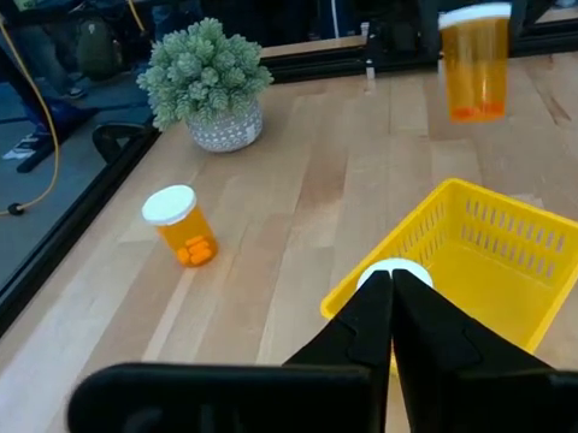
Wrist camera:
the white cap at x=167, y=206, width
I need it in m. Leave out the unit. 0.044
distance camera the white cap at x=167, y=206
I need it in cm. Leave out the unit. 32.1
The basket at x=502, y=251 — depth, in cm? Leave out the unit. 29.7
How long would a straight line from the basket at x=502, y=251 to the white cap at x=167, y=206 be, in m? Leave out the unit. 0.270
